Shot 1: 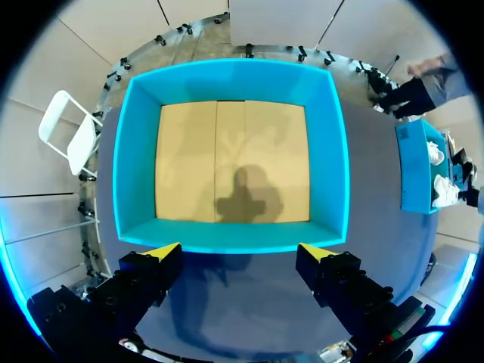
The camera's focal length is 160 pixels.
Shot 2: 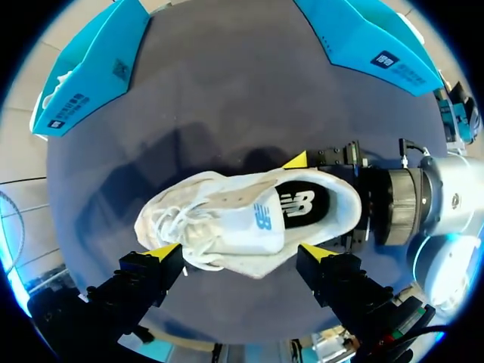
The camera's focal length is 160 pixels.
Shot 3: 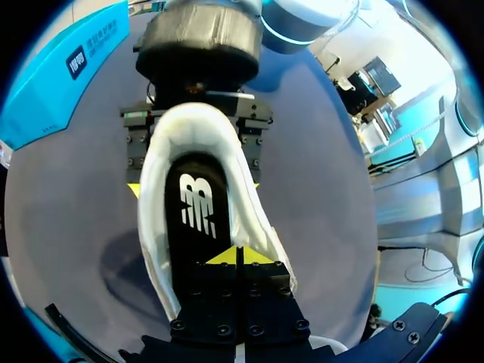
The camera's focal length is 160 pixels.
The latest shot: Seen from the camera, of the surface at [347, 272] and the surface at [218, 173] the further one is the surface at [347, 272].
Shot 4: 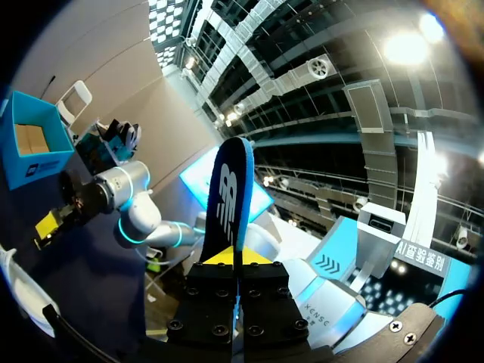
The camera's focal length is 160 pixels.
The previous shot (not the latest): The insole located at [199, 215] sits 126 millimetres from the camera.
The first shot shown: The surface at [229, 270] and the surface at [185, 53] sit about 1788 millimetres from each other.
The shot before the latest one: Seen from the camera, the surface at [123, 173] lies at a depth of 157 millimetres.
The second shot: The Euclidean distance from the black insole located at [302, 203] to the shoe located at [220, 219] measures 105 millimetres.
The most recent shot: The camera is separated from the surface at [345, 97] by 3008 millimetres.
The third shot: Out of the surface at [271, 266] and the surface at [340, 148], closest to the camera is the surface at [271, 266].
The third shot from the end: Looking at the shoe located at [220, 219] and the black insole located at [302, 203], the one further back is the black insole.
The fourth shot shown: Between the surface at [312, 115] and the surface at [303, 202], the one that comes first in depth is the surface at [312, 115].
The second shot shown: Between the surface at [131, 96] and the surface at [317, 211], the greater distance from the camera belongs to the surface at [131, 96].
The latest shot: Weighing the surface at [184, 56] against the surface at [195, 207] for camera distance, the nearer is the surface at [195, 207].
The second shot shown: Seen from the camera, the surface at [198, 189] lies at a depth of 179 millimetres.
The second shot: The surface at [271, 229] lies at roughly 140 millimetres from the camera.
